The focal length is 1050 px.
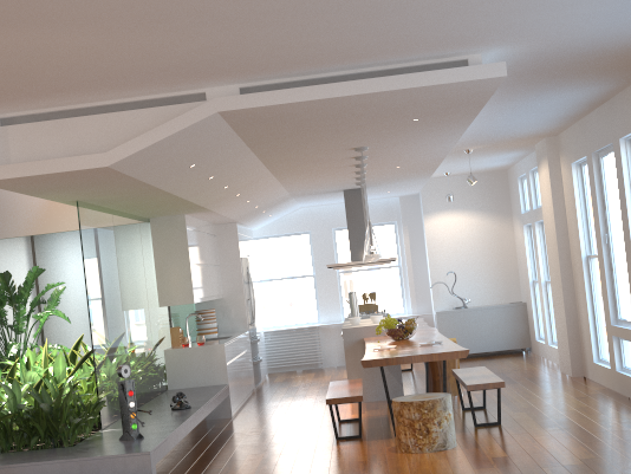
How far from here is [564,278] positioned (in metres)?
11.9

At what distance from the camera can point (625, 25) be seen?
249 inches

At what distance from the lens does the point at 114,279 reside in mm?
9495

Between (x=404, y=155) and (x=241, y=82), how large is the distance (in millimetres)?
4004

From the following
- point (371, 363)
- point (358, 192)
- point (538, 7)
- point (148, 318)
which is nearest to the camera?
point (538, 7)

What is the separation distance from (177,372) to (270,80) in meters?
5.44

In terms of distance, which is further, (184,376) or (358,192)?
(358,192)

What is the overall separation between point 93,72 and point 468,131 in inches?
216

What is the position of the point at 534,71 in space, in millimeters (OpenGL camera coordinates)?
(1548, 1169, -7548)

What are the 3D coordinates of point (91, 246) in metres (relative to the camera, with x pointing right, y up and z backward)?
(-1.90, -0.08, -8.81)

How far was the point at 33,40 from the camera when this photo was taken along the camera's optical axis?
5019 millimetres

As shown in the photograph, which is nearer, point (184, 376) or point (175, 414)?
point (175, 414)

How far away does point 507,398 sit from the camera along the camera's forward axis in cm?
1060

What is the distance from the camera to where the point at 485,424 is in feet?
29.6

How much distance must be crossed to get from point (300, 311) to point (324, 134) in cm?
859

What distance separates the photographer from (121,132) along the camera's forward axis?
674 centimetres

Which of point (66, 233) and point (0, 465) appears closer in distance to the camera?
point (0, 465)

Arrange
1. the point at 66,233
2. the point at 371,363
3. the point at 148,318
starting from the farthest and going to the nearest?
the point at 66,233 → the point at 148,318 → the point at 371,363

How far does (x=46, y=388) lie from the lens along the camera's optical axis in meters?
8.64

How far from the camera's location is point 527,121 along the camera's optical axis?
33.8 feet

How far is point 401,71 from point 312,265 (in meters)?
10.0

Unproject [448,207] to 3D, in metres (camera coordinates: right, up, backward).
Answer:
(1.99, 0.44, -15.87)

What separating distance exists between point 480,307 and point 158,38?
10.8m
